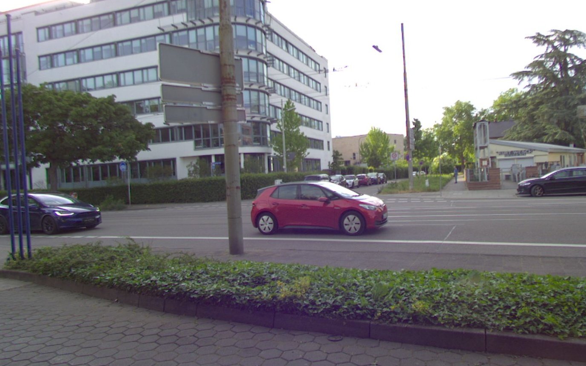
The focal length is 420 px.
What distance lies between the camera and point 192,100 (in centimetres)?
908

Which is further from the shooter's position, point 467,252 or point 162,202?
point 162,202

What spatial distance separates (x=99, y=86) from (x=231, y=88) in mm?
43287

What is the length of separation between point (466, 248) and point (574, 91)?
7893 centimetres

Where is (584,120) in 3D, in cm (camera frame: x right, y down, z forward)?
(4592, -950, 6383)

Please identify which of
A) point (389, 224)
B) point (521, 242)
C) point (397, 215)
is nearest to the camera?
point (521, 242)

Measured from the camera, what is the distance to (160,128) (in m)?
44.2

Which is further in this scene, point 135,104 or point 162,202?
point 135,104

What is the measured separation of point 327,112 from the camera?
73504mm

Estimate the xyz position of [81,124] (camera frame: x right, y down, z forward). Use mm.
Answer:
(-17595, -4754, 36683)

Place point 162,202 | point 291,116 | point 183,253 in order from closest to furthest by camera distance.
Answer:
point 183,253, point 162,202, point 291,116

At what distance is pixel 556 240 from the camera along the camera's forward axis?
367 inches

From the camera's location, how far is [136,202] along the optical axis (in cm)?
3554

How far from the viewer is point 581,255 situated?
780 cm

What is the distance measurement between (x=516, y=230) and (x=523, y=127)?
232 ft

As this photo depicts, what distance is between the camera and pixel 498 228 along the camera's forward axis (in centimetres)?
1140

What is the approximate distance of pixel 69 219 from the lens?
17.7m

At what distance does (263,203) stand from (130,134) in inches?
919

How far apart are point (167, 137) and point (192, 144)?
21.9 ft

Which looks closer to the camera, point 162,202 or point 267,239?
point 267,239

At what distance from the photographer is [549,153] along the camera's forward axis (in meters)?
38.6

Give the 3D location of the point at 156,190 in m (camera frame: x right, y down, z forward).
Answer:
(-10.75, 0.60, 34.48)

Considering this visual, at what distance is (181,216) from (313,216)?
12778mm
